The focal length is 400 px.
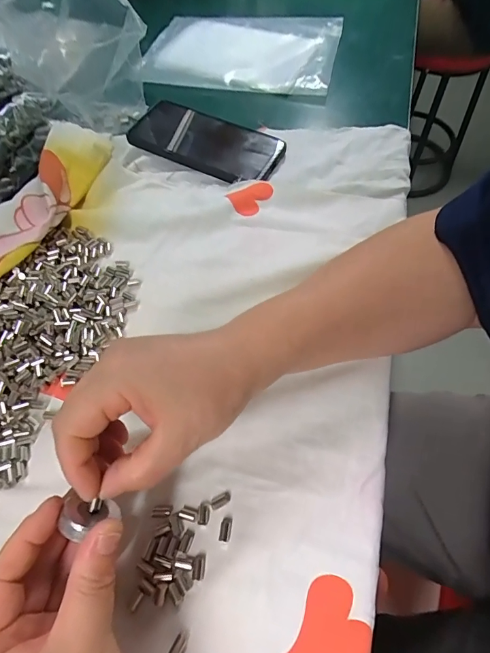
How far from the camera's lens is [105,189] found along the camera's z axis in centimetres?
39.7

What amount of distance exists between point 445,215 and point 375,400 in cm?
13.7

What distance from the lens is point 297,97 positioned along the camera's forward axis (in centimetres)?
49.1

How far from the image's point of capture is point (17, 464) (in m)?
0.265

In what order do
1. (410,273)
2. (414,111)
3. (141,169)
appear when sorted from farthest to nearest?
(414,111) → (141,169) → (410,273)

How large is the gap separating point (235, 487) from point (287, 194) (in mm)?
272

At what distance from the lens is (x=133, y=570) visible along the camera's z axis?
230 mm

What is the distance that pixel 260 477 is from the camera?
10.17 inches

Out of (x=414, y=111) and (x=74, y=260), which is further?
(x=414, y=111)

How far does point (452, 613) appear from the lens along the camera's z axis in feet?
1.359

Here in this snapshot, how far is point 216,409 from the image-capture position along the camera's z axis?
0.671 feet

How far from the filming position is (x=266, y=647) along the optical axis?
0.212 meters

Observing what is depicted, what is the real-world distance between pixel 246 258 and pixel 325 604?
0.829ft

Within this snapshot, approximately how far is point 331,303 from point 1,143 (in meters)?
0.362

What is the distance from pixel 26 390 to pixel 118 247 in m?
0.148

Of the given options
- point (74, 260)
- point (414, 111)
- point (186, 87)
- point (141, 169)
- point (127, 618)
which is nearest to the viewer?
point (127, 618)

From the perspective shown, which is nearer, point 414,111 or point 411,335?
point 411,335

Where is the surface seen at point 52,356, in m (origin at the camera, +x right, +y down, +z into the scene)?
(-0.147, 0.023, 0.304)

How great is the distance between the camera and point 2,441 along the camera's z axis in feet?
0.889

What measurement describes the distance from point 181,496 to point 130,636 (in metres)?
0.073

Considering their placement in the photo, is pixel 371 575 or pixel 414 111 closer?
pixel 371 575

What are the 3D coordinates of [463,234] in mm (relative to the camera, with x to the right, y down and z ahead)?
(141, -59, 257)

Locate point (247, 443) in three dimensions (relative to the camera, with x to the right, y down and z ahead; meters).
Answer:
(0.002, 0.078, 0.268)
